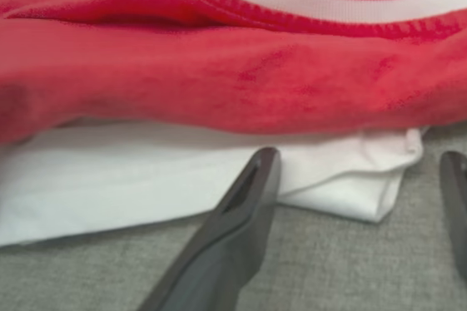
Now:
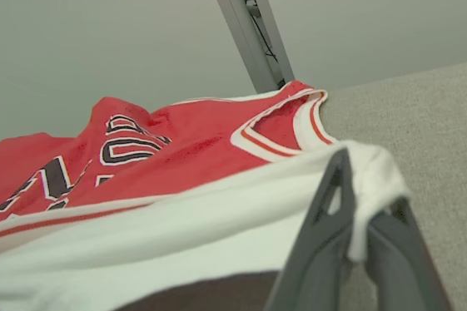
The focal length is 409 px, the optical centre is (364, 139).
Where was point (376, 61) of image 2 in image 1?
out of view
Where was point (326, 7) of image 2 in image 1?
out of view
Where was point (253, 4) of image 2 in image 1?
out of view
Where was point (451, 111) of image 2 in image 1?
out of view
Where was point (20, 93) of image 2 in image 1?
out of view
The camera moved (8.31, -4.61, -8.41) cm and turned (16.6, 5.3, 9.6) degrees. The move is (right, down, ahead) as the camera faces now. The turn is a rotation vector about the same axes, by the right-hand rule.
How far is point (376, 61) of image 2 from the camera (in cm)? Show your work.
In image 1: out of view, so can't triangulate
Estimated depth ≈ 67.4 cm
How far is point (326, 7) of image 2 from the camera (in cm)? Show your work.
In image 1: out of view, so can't triangulate
Estimated depth ≈ 62.4 cm
